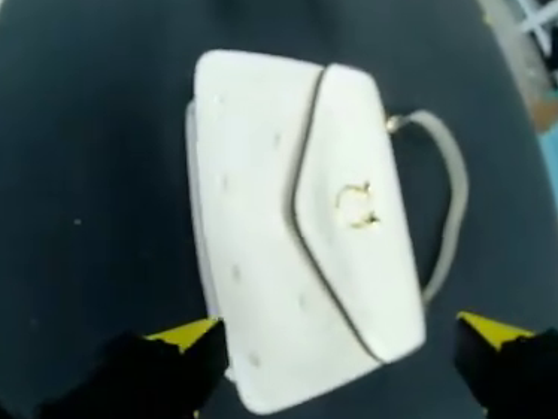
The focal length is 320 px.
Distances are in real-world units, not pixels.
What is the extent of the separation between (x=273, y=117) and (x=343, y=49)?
0.151 meters

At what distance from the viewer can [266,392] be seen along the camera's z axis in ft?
0.480

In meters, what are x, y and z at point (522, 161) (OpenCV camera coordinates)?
(0.320, -0.064, 0.326)

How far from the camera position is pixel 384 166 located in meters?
0.195

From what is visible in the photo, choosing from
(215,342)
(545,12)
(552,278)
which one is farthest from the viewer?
(545,12)

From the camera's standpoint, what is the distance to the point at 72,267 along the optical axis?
0.184 metres

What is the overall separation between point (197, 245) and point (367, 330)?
12.1 centimetres

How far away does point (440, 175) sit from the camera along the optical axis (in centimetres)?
27.7

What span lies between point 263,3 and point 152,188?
19.7cm

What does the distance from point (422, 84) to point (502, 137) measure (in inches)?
5.41

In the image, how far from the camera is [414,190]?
10.42 inches

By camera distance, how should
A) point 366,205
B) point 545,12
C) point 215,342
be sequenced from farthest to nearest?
point 545,12 > point 366,205 > point 215,342

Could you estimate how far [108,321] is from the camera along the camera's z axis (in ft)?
0.605

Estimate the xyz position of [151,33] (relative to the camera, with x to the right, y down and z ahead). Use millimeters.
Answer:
(-115, -145, 224)

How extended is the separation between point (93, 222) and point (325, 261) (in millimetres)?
158

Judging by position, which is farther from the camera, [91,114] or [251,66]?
[91,114]

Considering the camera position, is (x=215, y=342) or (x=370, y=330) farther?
(x=370, y=330)

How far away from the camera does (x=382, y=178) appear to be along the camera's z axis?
19.3 cm

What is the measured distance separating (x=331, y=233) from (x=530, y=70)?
2645mm

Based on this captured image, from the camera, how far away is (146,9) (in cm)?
22.6

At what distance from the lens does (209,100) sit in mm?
164

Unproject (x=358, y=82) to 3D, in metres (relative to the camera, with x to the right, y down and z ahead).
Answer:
(0.052, -0.087, 0.200)

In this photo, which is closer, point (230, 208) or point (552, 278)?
point (230, 208)
